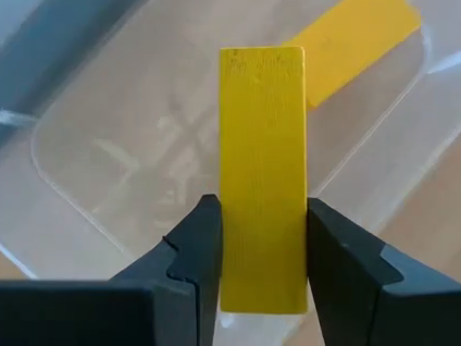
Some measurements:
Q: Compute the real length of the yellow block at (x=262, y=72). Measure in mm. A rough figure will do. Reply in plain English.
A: It measures roughly 71 mm.
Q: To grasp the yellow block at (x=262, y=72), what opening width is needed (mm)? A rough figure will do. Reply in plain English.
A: 23 mm, roughly.
